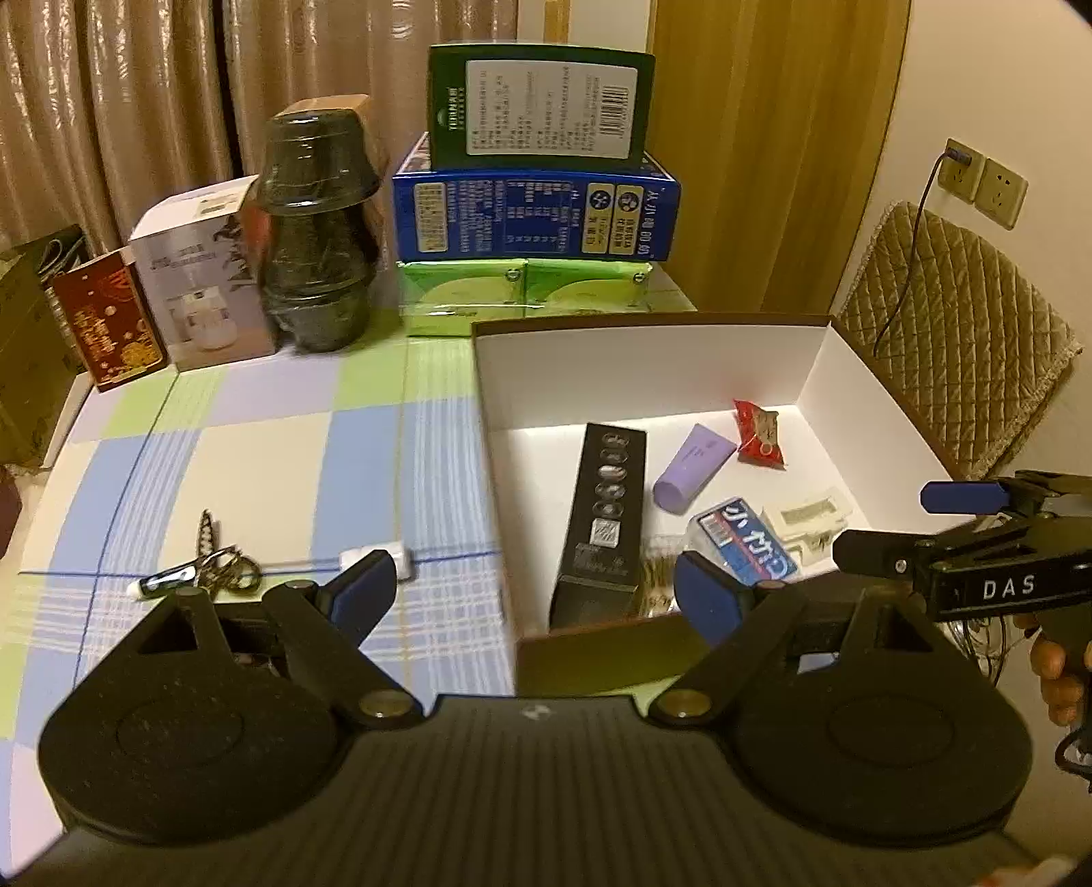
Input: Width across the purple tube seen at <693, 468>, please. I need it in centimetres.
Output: about 3 cm
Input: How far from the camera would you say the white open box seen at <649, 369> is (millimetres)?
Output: about 425 mm
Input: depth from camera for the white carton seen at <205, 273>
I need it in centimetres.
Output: about 42 cm
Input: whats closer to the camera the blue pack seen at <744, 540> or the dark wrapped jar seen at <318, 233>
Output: the blue pack
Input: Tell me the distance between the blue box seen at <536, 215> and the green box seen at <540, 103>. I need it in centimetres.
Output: about 11 cm
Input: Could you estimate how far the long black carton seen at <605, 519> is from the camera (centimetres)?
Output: about 29 cm
